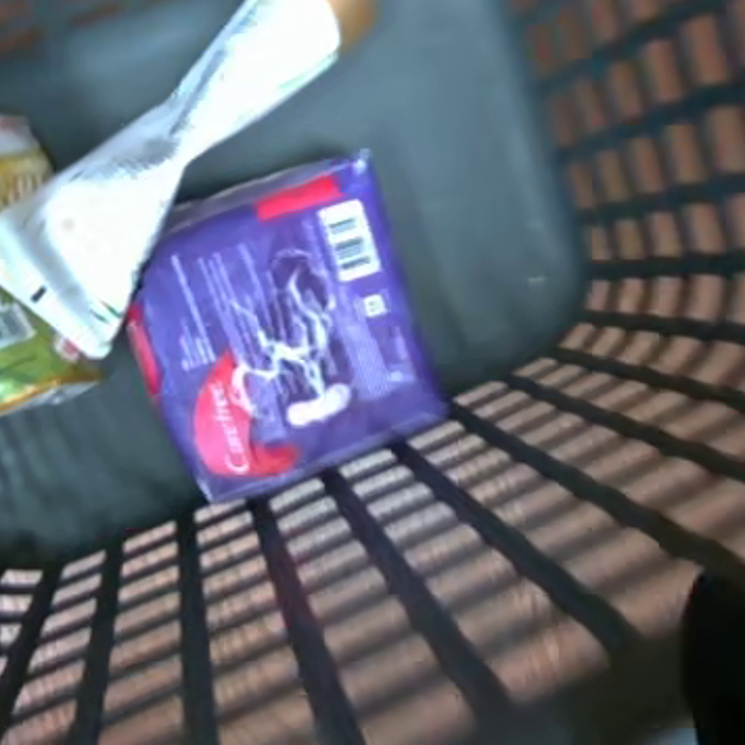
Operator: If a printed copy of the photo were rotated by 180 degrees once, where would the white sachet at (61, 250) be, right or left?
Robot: right
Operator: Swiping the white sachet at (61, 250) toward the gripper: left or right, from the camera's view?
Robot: right
